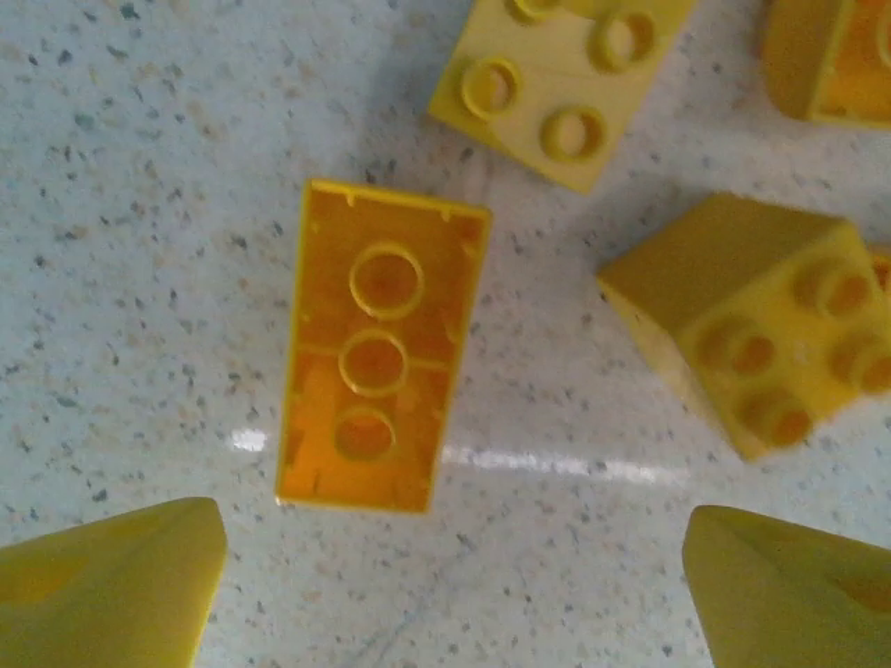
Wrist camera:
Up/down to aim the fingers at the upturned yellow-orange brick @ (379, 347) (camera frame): up
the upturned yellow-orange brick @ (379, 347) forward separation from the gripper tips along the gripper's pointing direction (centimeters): 2.2
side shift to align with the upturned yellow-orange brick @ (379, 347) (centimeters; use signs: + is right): -1.4
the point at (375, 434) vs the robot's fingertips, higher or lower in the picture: higher
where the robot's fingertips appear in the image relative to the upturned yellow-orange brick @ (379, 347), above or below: below
